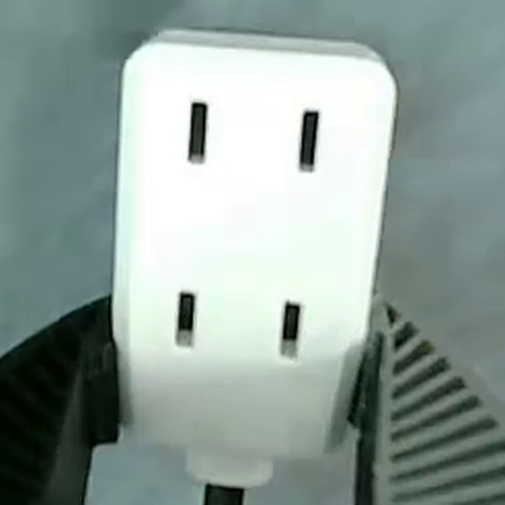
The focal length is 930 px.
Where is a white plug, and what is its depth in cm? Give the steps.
Position in the image: (257, 138)
Edge pixels: (116, 250), (372, 271)
Apparent size = √((372 - 116)² + (271 - 250)²) = 257 px
Actual size ≈ 3.1 cm
Distance from the camera = focal length · actual size / apparent size = 930 · 3.1 / 257 = 11.2 cm
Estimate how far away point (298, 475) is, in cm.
15.7
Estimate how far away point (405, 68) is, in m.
0.12
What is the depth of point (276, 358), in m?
0.12
